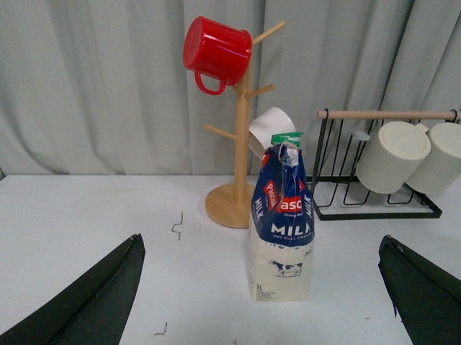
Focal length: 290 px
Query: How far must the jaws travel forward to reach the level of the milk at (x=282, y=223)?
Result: I'd say 154 mm.
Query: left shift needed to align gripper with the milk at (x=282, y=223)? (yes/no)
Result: No.
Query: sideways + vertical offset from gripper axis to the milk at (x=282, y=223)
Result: Shift 45 mm right and 120 mm down.
